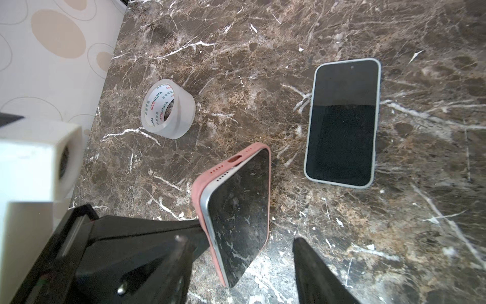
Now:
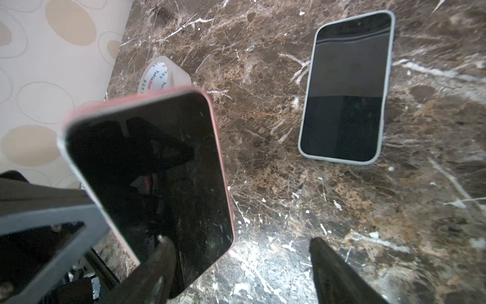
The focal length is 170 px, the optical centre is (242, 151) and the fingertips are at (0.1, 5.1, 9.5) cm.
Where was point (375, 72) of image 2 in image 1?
[367, 109]
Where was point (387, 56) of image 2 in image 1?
[376, 96]
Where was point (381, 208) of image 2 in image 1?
[375, 224]
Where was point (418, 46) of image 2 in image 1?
[399, 90]
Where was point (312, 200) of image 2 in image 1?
[318, 218]
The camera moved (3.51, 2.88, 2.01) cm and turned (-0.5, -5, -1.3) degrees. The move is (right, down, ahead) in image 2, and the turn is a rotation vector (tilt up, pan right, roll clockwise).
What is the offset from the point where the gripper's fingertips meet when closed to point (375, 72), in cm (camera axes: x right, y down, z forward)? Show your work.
Same point in image 1: (367, 109)
Lens distortion: small
With the camera's turn undone = (367, 109) rotated by (0.5, 5, 1.3) degrees = (393, 108)
Disparity in y = 108 - 72 = 36 px
Pixels from centre = 108 - 151 = -43 px
Depth = (focal length * move down - pixels from centre * move ahead) / disparity = (170 * 2.88 - (-43) * 2.01) / 36 = (489.6 - (-86.43)) / 36 = 576.03 / 36 = 16.0 cm
Right of the camera ≈ 12.6 cm
Down from the camera ≈ -6.9 cm
Offset = (right, down, depth) - fingertips = (12.6, -6.9, 16.0) - (0.1, 5.1, 9.5) = (12.5, -12.0, 6.5) cm
Would the fingertips close on that exact spot? no
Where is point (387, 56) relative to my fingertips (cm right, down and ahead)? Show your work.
Same point in image 1: (376, 96)
Lens distortion: small
With the camera's turn undone = (376, 96) rotated by (0.5, 5, 1.3) degrees = (404, 93)
Disparity in y = 93 - 56 = 37 px
Pixels from centre = 93 - 151 = -58 px
Depth = (focal length * move down - pixels from centre * move ahead) / disparity = (170 * 2.88 - (-58) * 2.01) / 37 = (489.6 - (-116.58)) / 37 = 606.18 / 37 = 16.4 cm
Right of the camera ≈ 14.0 cm
Down from the camera ≈ -8.5 cm
Offset = (right, down, depth) - fingertips = (14.0, -8.5, 16.4) - (0.1, 5.1, 9.5) = (13.9, -13.6, 6.9) cm
Would the fingertips close on that exact spot? no
